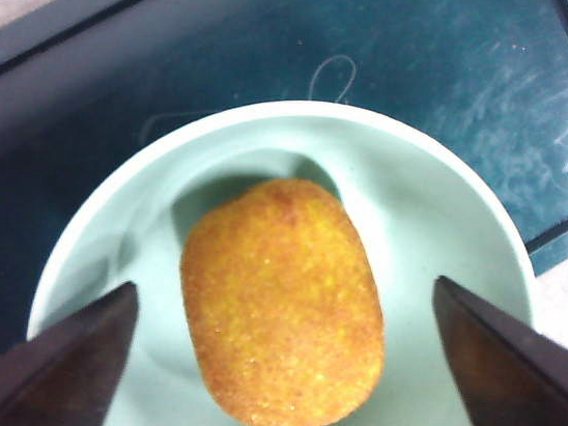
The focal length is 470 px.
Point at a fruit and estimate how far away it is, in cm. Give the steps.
Location: (282, 301)
Edge pixels: (188, 326), (376, 285)
Apparent size = √((376 − 188)² + (326 − 285)²) = 192 px
Physical size ≈ 5.3 cm
Depth = focal length × physical size ÷ apparent size = 470 × 5.3 ÷ 192 = 13.0 cm
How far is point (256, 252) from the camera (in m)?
0.122
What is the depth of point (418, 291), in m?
0.152
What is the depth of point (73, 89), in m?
0.157
